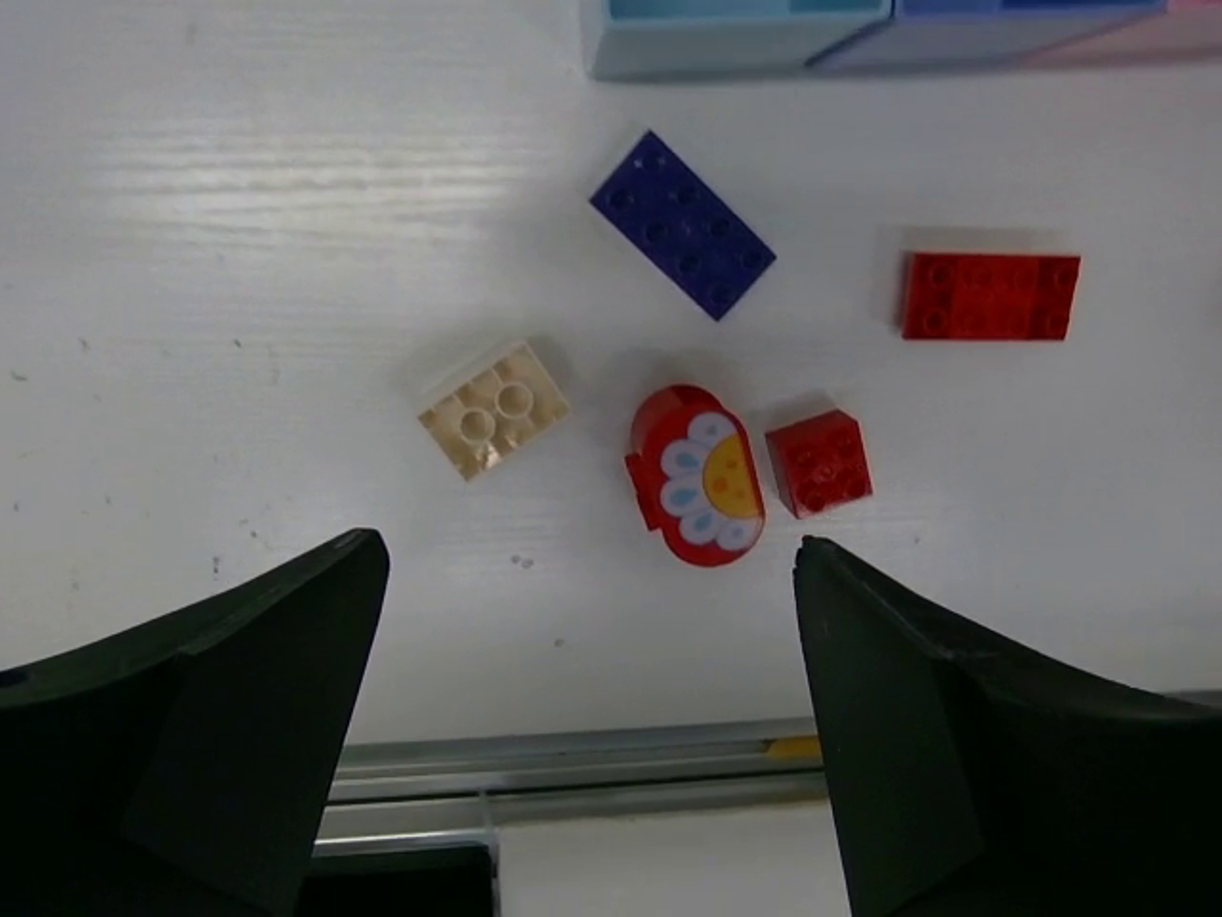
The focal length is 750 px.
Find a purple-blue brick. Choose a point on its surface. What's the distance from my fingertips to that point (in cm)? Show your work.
Where the fingertips would meet: pixel (580, 549), depth ≈ 14.9 cm
Purple-blue brick: pixel (652, 199), depth ≈ 25.7 cm
Forward = object depth - fingertip depth = 25.7 - 14.9 = 10.8 cm
Right of the fingertips ≈ 2.0 cm
Down from the fingertips ≈ -10.8 cm
Straight-line distance = √(forward² + right² + down²) = √(10.8² + 2.0² + (-10.8)²) = 15.4 cm
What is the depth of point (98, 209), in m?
0.25
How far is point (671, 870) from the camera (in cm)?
35.1
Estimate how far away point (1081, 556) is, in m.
0.33
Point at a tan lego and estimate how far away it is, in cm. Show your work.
Pixel: (510, 402)
Edge pixels: (441, 448), (547, 373)
Apparent size = √((547 - 441)² + (448 - 373)²) = 130 px
Physical size ≈ 4.5 cm
Depth = focal length × physical size / apparent size = 750 × 4.5 / 130 = 26.0 cm
